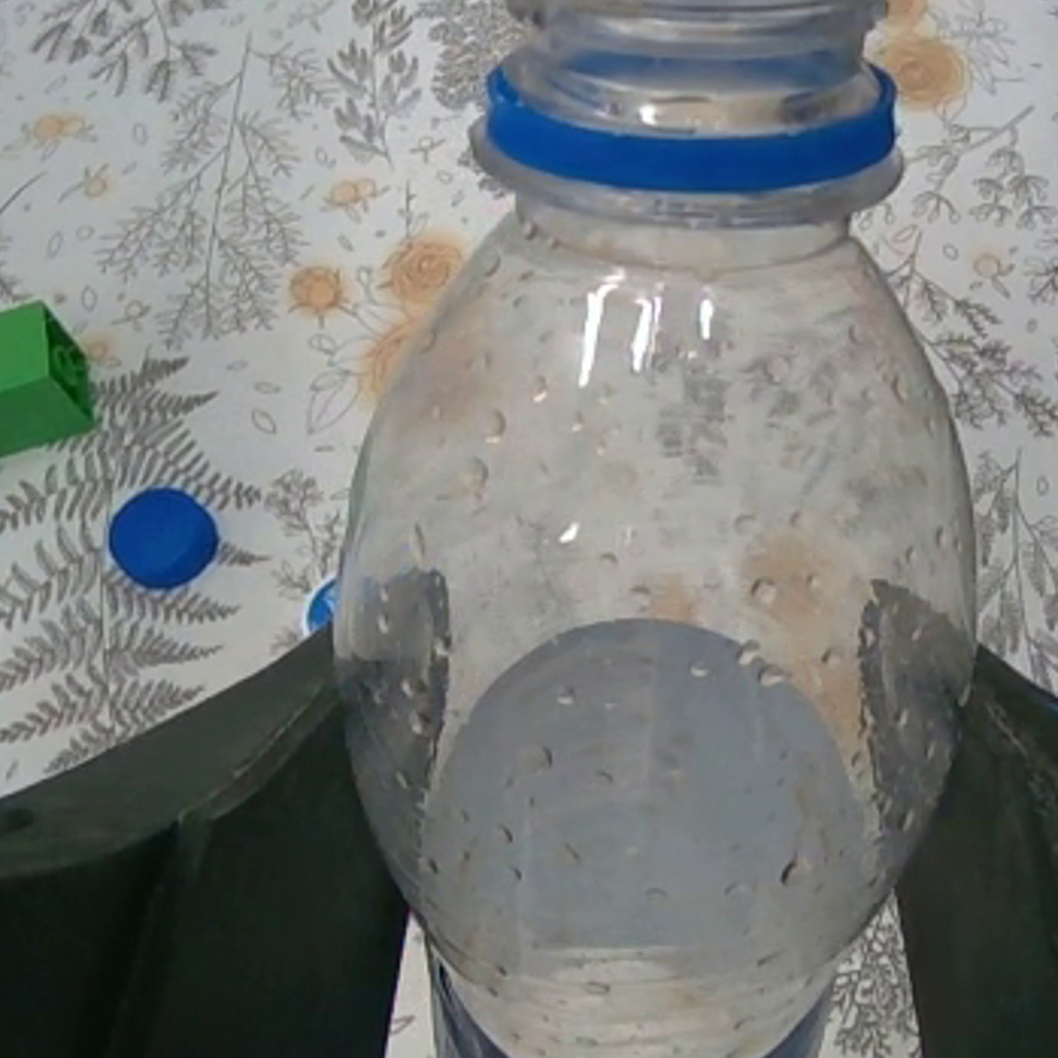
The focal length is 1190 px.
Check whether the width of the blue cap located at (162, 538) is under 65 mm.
Yep
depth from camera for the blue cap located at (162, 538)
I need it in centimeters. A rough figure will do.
36 cm
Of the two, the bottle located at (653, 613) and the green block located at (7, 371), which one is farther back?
The green block
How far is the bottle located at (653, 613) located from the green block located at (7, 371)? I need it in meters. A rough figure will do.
0.35 m
